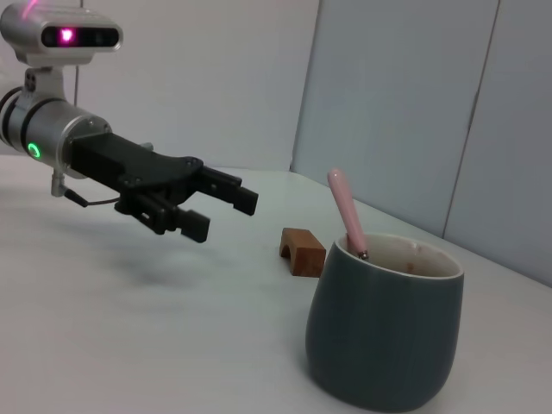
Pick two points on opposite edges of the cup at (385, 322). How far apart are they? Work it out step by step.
Real span: about 8.5 cm
Edges: (311, 308), (456, 337)
Span in pixels = sqrt((456 - 311)^2 + (337 - 308)^2) = 148 px
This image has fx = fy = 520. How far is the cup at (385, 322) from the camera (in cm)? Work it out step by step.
Distance = focal length * real span / span in pixels = 520 * 8.5 / 148 = 29.9 cm
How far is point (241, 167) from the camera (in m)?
0.986
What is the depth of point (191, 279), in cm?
44.3
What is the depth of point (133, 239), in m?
0.516
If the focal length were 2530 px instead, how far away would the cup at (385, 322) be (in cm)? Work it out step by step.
Distance = focal length * real span / span in pixels = 2530 * 8.5 / 148 = 145.3 cm
